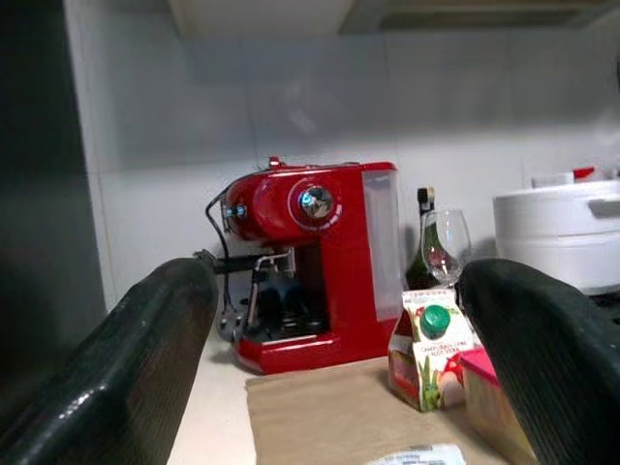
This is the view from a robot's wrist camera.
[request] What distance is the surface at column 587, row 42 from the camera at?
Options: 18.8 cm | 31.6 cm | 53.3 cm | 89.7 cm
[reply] 89.7 cm
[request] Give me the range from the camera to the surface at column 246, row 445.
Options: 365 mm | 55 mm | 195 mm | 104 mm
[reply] 365 mm
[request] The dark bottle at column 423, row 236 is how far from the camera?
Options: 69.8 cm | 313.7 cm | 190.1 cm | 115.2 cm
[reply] 69.8 cm
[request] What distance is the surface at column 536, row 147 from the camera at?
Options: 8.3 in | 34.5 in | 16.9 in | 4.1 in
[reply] 34.5 in
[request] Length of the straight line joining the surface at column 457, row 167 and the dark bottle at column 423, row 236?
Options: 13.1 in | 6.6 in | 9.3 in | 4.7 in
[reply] 9.3 in
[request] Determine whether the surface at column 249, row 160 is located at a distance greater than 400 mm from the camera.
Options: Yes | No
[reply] Yes
